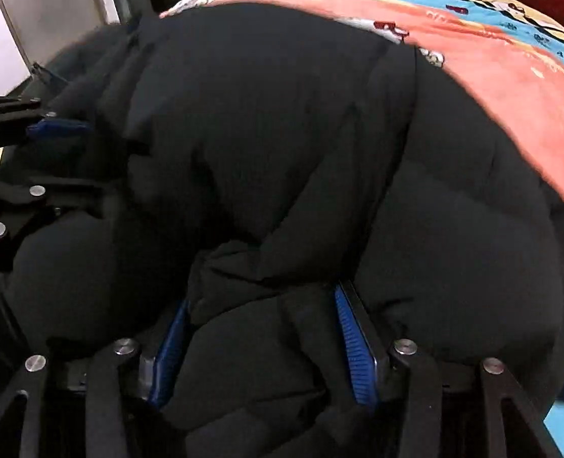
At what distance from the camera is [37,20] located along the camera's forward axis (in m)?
1.22

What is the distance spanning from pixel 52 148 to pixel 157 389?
0.15 meters

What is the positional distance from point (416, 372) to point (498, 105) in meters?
0.45

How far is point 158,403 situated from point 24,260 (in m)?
0.08

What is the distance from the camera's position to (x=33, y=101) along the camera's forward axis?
14.2cm

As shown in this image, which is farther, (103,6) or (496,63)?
(103,6)

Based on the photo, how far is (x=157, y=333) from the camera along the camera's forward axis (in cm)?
8.2

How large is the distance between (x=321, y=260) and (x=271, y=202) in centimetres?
3.0

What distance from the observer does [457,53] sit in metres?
0.43

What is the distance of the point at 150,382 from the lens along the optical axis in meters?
0.07

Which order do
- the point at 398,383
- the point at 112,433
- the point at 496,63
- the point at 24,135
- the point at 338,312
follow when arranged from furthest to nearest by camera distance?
1. the point at 496,63
2. the point at 24,135
3. the point at 338,312
4. the point at 398,383
5. the point at 112,433

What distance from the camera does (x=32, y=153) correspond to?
0.14m

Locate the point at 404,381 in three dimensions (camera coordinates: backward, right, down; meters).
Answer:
(-0.068, 0.031, 0.039)

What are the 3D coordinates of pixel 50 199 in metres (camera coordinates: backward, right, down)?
(-0.105, -0.097, -0.011)

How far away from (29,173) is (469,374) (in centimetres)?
22.1

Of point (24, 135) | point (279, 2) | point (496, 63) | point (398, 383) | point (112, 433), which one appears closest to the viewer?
point (112, 433)

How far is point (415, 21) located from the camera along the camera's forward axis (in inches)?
20.02

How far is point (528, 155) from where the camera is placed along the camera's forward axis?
0.30 meters

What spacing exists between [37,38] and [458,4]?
2354mm

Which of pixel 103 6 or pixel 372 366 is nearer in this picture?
pixel 372 366

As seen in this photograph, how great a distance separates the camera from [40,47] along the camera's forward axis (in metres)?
1.37

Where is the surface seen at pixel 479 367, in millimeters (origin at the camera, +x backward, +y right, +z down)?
(-67, 55, 39)
